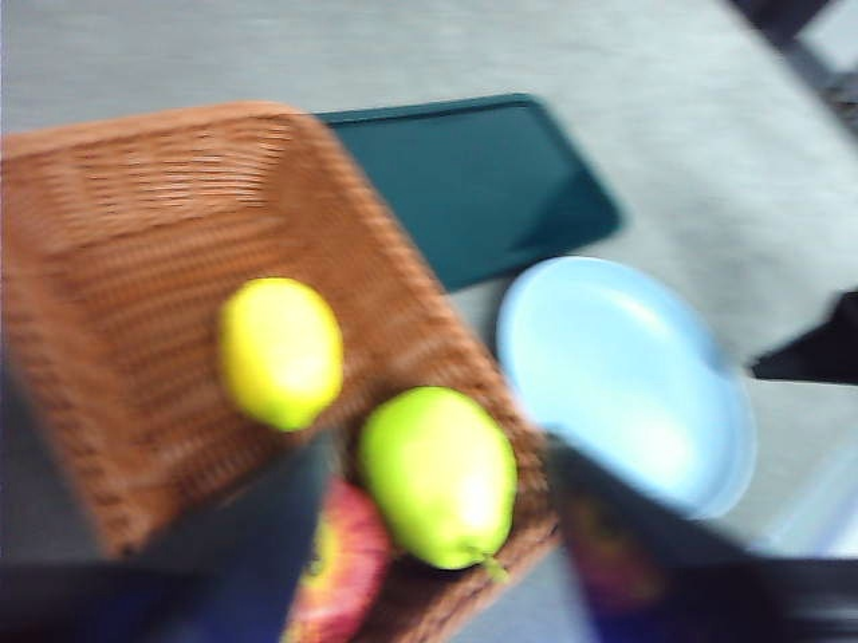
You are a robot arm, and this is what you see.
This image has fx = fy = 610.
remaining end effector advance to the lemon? 151 mm
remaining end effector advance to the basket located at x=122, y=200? 223 mm
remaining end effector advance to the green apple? 114 mm
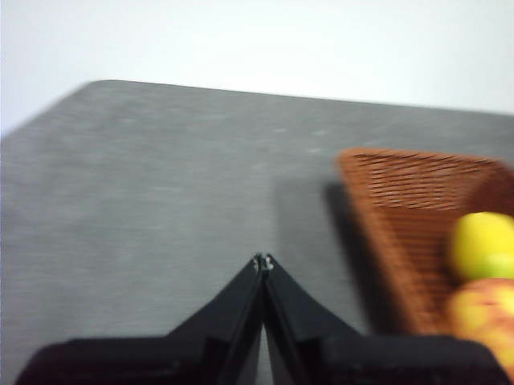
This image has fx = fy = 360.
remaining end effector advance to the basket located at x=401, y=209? 247 mm
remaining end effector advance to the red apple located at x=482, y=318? 46 mm
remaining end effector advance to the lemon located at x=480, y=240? 132 mm
